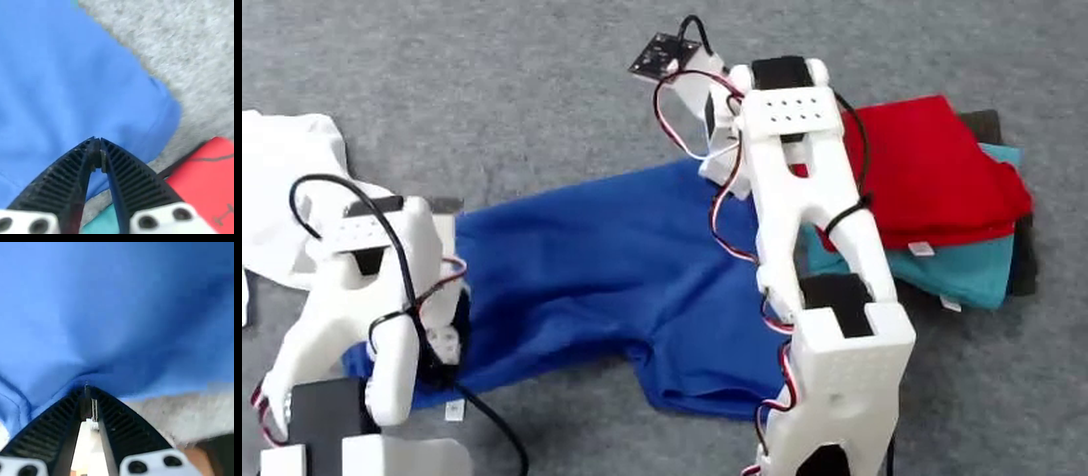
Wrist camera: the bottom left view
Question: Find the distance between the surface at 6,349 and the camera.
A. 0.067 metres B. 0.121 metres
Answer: B. 0.121 metres

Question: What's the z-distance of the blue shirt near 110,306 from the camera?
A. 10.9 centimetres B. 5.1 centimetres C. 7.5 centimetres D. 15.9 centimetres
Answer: A. 10.9 centimetres

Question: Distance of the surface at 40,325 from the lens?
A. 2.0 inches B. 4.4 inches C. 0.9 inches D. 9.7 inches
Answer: B. 4.4 inches

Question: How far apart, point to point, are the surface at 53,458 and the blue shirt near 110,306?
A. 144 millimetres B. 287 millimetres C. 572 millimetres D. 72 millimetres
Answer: D. 72 millimetres

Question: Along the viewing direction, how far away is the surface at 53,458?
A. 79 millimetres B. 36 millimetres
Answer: A. 79 millimetres

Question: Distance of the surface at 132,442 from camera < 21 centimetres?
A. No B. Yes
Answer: B. Yes

